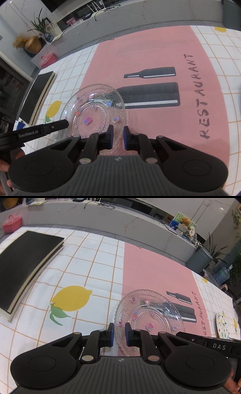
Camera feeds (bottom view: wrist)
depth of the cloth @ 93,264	22.5 cm
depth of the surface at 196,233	117.7 cm
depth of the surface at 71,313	15.8 cm
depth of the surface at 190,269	131.5 cm
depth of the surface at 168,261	34.5 cm
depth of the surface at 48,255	17.7 cm
